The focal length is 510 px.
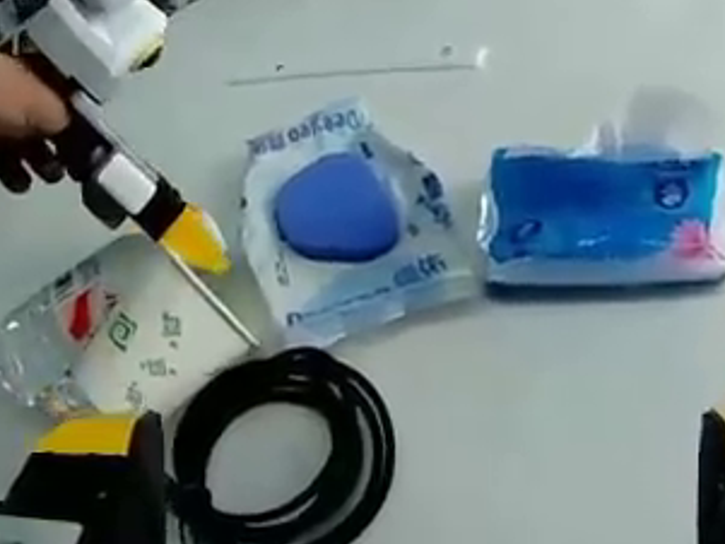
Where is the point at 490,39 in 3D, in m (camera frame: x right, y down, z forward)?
(0.140, -0.257, 0.510)

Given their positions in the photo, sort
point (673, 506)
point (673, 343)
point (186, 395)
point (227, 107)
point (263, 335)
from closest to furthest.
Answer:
point (673, 506) < point (673, 343) < point (186, 395) < point (263, 335) < point (227, 107)

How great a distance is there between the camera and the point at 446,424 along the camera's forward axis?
0.754 ft

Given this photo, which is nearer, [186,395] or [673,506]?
[673,506]

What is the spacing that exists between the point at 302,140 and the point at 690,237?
29.7 centimetres

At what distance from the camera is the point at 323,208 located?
33.9cm

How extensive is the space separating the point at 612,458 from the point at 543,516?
0.131 ft

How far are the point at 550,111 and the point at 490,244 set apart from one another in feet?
0.616

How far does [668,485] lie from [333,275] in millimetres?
211

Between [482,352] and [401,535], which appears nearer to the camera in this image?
[401,535]

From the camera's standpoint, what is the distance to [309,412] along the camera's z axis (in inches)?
9.90

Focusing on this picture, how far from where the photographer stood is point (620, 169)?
24.6 cm

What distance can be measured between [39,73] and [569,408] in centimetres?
32.0

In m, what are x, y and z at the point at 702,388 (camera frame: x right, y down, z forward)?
(0.157, 0.062, 0.199)

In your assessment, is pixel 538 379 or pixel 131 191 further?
pixel 131 191

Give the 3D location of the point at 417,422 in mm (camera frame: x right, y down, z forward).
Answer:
(25, 72, 234)

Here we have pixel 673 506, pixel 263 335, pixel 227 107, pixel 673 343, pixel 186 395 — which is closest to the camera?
pixel 673 506

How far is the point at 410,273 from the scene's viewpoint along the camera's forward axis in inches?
11.05

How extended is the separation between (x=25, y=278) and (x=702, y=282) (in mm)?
529

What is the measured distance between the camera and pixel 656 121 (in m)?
0.235

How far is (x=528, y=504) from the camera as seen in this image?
193 mm

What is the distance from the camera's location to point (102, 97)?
0.244 metres

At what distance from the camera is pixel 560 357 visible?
236mm
